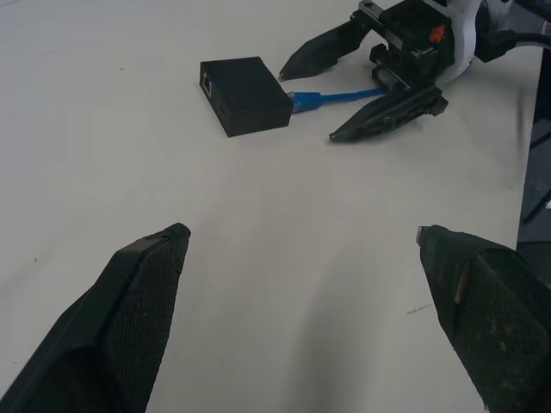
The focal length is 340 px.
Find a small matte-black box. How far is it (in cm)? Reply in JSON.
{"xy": [250, 102], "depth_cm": 21.4}
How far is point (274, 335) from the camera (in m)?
0.148
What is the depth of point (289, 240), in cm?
17.8
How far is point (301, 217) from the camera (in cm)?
18.9
